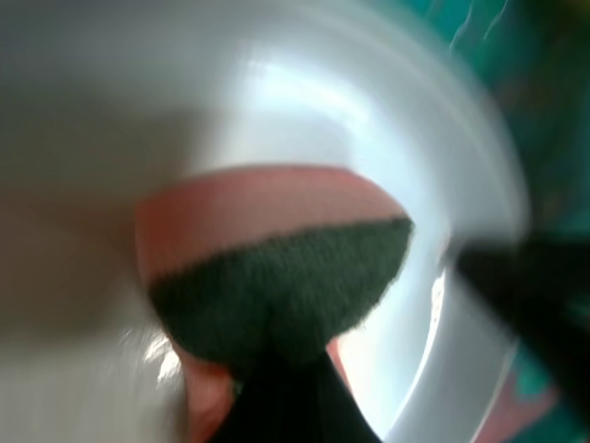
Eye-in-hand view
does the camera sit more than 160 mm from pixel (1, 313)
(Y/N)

N.

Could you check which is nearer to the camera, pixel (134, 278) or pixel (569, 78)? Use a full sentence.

Looking at pixel (134, 278) and pixel (569, 78), the camera sits closer to pixel (134, 278).

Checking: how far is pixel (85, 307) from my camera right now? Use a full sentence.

The camera sees pixel (85, 307) at a depth of 88 mm.

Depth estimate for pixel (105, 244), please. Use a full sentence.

The range from the camera to pixel (105, 244) is 86 mm.

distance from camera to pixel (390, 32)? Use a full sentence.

Pixel (390, 32) is at a depth of 97 mm.

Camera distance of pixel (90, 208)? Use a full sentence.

From the look of it, pixel (90, 208) is 83 mm from the camera.

